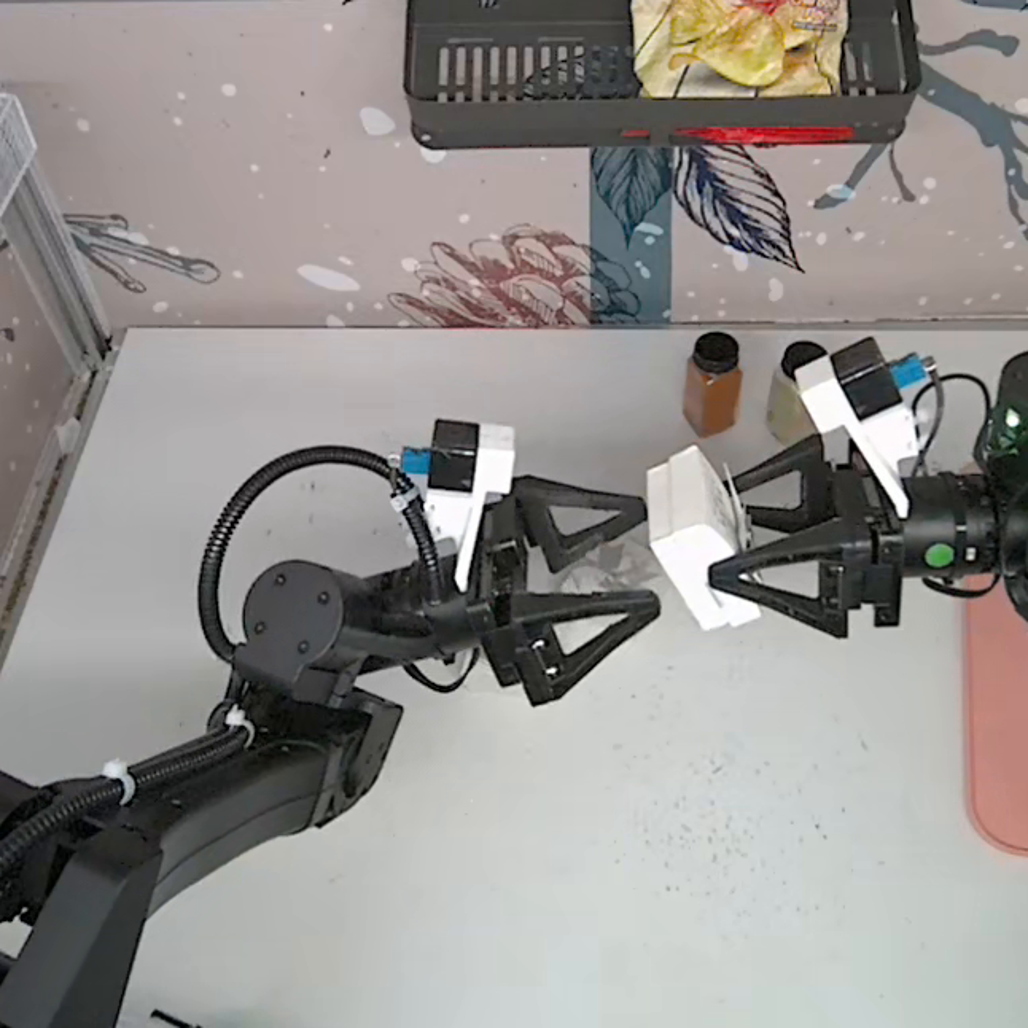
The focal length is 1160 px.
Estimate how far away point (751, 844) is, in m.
0.885
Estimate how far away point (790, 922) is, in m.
0.850
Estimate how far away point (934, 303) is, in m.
1.254
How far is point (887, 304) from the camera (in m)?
1.257
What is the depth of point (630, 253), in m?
1.207
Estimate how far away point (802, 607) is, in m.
0.629
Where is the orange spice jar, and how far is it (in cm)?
(715, 366), 107.3 cm
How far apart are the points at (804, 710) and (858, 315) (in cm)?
48.2
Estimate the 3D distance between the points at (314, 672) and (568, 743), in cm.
37.7
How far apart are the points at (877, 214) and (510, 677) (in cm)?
71.9
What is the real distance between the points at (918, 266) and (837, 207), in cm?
12.1
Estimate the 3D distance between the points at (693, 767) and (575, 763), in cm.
9.4
